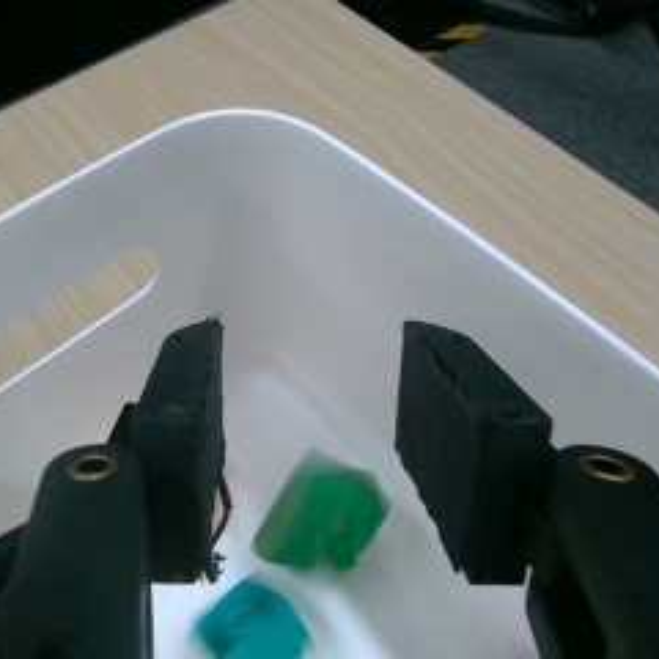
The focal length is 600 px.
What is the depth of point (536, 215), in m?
0.341
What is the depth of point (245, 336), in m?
0.266
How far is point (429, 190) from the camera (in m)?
0.354
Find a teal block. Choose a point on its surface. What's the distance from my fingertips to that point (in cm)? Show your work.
Where the fingertips would meet: pixel (307, 363), depth ≈ 11.2 cm
Teal block: pixel (256, 624), depth ≈ 22.6 cm
Ahead = object depth - fingertip depth = 22.6 - 11.2 = 11.4 cm
Right of the fingertips ≈ -1.0 cm
Down from the fingertips ≈ 10.6 cm
Straight-line distance = √(ahead² + right² + down²) = √(11.4² + (-1.0)² + 10.6²) = 15.6 cm
